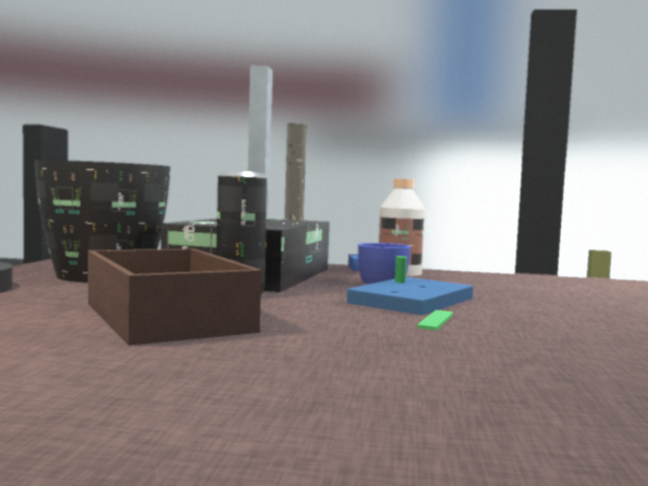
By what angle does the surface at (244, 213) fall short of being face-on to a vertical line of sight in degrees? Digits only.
90
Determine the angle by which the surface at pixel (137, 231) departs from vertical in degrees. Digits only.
11
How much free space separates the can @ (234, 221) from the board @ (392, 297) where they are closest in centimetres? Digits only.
9
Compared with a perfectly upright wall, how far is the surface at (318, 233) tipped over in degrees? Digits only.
0
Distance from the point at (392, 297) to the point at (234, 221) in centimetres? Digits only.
18
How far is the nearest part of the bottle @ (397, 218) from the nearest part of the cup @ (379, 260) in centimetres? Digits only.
4
